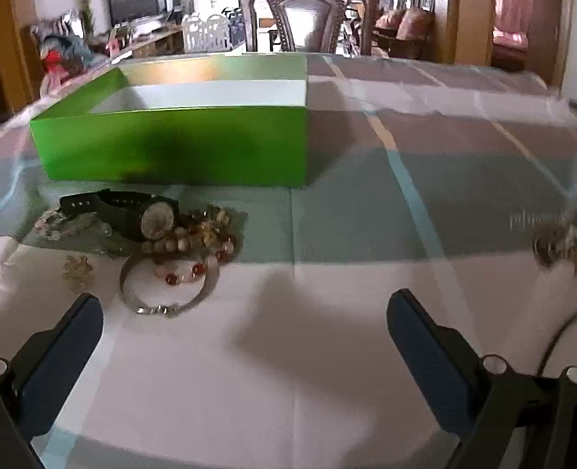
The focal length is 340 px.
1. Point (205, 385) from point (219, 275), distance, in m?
Around 0.077 meters.
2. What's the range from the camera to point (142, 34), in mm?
It's roughly 3642 millimeters from the lens.
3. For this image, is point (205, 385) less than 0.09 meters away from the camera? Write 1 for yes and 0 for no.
0
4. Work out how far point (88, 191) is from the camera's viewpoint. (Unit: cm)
Roughly 28.5 centimeters from the viewpoint.
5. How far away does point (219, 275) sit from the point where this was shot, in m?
The depth is 0.217 meters.
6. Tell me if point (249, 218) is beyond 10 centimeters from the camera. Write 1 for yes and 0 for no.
1
